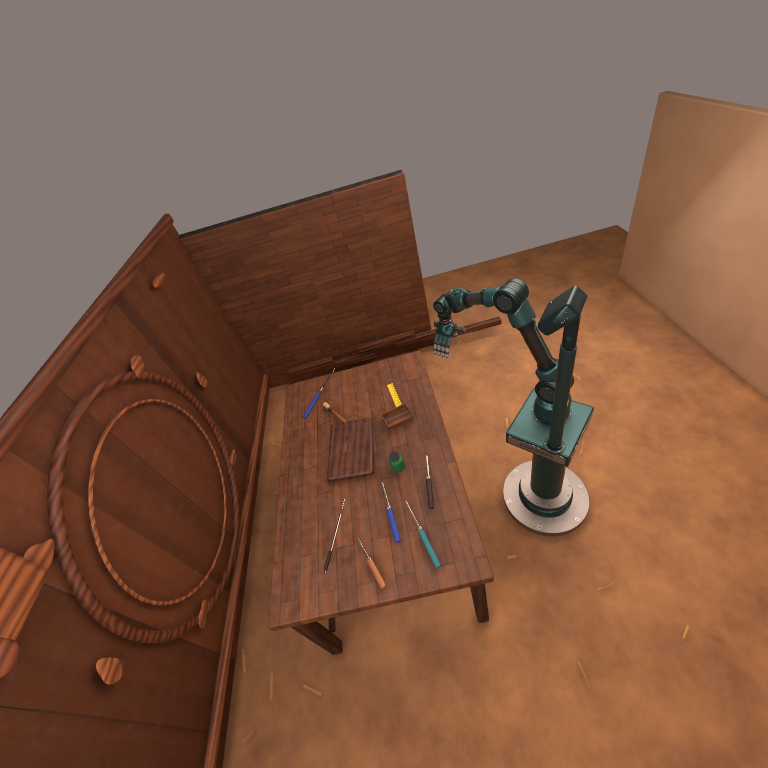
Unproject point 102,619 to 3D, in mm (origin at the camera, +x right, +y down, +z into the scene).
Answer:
(-998, 835, 1356)

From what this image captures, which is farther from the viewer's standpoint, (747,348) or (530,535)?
(747,348)

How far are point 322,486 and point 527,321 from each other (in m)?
1.212

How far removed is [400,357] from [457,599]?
1.412 metres

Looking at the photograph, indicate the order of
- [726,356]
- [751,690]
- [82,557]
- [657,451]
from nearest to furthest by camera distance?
[82,557] < [751,690] < [657,451] < [726,356]

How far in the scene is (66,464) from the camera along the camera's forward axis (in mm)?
1398

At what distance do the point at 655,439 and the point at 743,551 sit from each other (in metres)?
0.714

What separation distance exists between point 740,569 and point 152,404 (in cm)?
303.0

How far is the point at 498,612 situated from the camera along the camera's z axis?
1972mm

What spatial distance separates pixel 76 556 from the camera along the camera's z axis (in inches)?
53.00

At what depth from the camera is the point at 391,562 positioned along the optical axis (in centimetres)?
155.9

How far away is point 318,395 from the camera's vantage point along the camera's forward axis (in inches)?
92.01

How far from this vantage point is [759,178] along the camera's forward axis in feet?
7.054

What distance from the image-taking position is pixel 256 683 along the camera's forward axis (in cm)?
199.3

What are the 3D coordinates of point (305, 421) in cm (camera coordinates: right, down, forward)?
(-45.8, 21.9, 223.1)

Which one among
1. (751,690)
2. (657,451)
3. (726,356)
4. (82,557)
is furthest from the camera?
(726,356)

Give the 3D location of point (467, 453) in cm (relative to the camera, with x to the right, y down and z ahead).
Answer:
(58.4, 48.6, 267.3)

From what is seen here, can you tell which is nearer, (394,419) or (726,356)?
(394,419)

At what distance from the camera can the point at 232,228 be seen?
262.8 centimetres

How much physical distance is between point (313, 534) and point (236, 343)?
6.458ft

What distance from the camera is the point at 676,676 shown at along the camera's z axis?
166.0 centimetres

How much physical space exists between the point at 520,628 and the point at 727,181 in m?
2.871

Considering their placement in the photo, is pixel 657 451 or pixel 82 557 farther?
pixel 657 451
